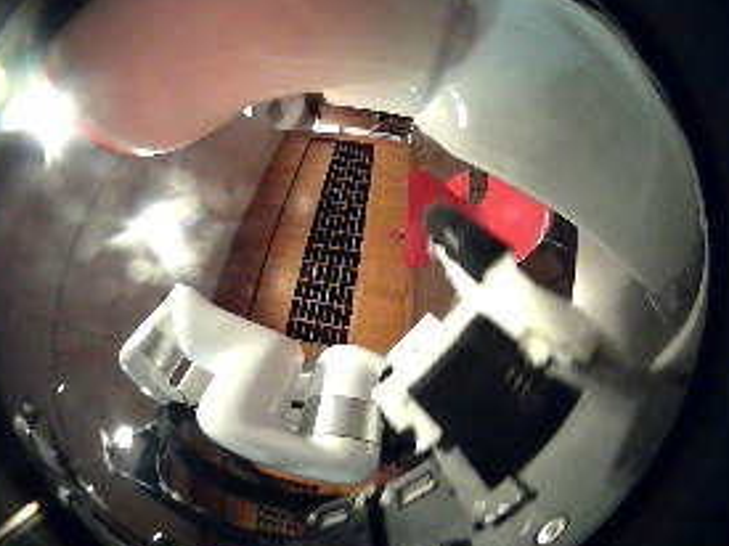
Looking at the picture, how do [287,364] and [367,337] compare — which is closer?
[287,364]

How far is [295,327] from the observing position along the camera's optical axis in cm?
271.7

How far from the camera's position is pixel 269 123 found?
112.62 inches

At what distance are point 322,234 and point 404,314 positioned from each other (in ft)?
5.74

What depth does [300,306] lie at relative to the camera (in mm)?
2800

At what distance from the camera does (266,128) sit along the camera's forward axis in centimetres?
284.7

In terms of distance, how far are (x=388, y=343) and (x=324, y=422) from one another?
273.5 centimetres

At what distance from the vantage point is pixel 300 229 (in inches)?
121.56

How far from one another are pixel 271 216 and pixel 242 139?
4.480 feet

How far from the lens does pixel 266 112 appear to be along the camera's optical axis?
105.04 inches

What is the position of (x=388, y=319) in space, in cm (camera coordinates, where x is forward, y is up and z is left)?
(285.1, -65.9, -34.4)

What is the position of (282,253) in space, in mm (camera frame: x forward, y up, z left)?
(2949, 302, 1264)

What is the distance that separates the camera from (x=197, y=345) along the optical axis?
18.6 cm

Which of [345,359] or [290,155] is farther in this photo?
[290,155]

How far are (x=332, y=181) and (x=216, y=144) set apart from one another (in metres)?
2.04

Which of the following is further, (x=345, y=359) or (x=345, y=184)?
(x=345, y=184)

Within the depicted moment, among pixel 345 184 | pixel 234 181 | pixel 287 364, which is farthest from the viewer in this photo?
pixel 345 184

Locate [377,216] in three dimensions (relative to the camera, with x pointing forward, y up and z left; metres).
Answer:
(3.305, 0.950, -0.232)

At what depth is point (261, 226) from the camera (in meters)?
2.99

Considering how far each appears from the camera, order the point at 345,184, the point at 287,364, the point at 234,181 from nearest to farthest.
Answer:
the point at 287,364
the point at 234,181
the point at 345,184

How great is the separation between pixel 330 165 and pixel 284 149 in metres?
1.07

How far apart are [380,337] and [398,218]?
1.93m

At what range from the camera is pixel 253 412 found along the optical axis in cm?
15.0
